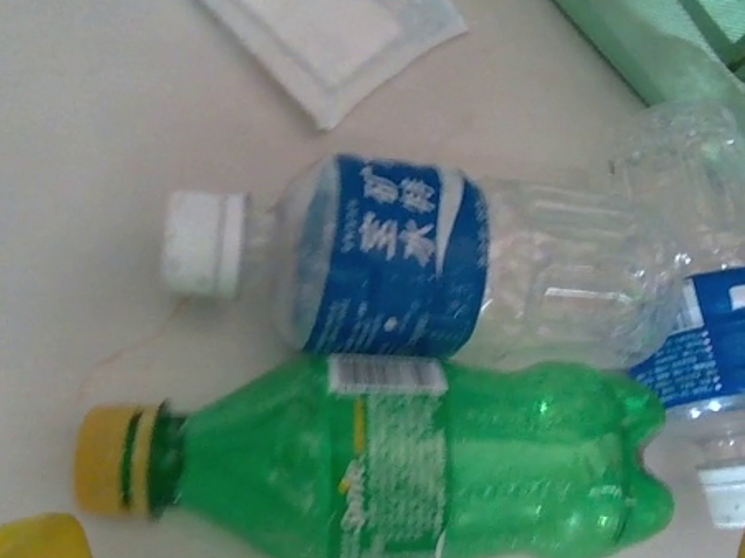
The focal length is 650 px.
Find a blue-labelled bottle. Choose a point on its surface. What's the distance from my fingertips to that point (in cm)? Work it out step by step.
Where the fingertips would meet: at (413, 546), depth ≈ 9.4 cm
Blue-labelled bottle: at (380, 256), depth ≈ 17.6 cm
Ahead = object depth − fingertip depth = 17.6 − 9.4 = 8.2 cm
Right of the fingertips ≈ -0.7 cm
Down from the fingertips ≈ -4.8 cm
Total distance = √(ahead² + right² + down²) = √(8.2² + (-0.7)² + (-4.8)²) = 9.5 cm
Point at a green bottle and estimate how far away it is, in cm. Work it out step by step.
Position in the image: (347, 463)
Edges: (76, 474), (639, 452)
Apparent size = √((639 − 76)² + (474 − 452)²) = 563 px
True size ≈ 15.0 cm
Distance from the camera = focal length × true size / apparent size = 650 × 15.0 / 563 = 17.3 cm
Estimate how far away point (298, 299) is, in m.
0.182
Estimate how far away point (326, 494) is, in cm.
15.8
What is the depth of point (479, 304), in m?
0.187
